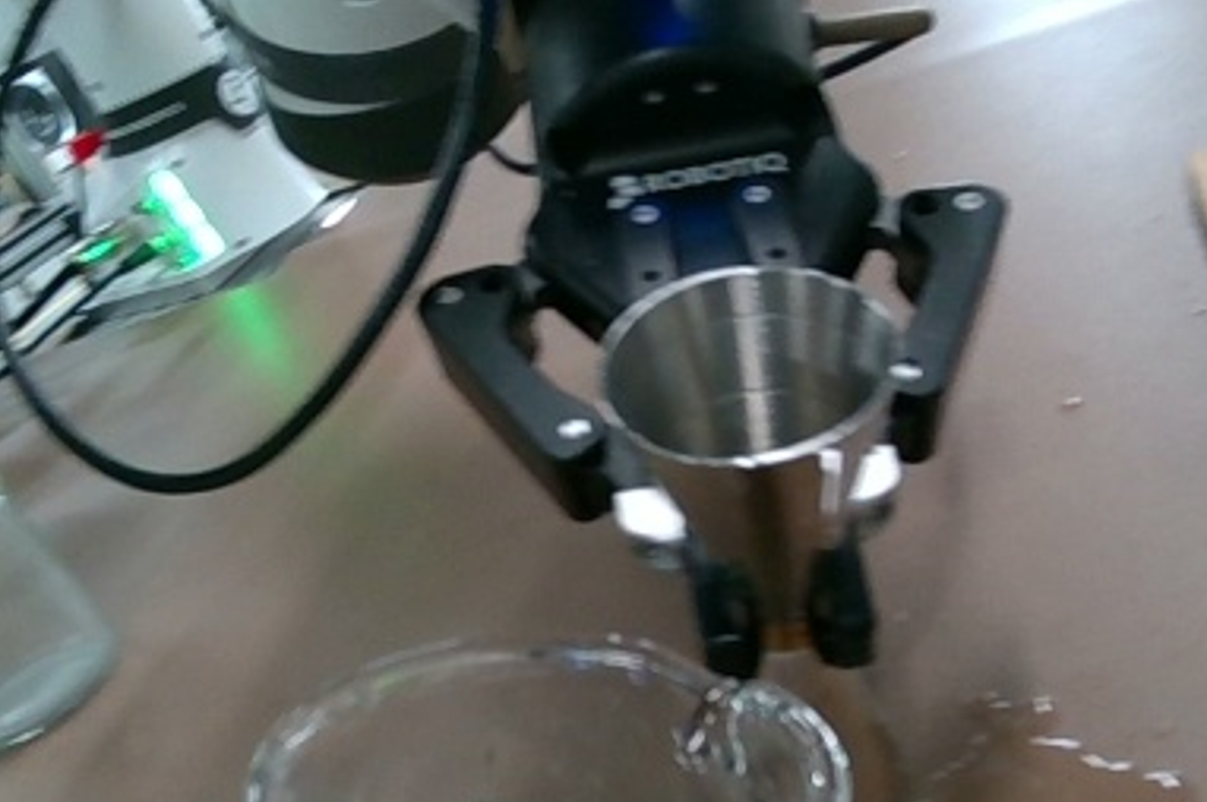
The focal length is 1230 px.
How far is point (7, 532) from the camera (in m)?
0.47
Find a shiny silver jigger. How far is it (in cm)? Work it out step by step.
Pixel: (744, 374)
Edge pixels: (671, 496), (895, 332)
Span in pixels = √((895 - 671)² + (496 - 332)²) = 278 px
Physical span ≈ 5.0 cm
Distance = focal length · physical span / span in pixels = 1230 · 5.0 / 278 = 22.1 cm
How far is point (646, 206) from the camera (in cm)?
28.8
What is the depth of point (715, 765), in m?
0.14
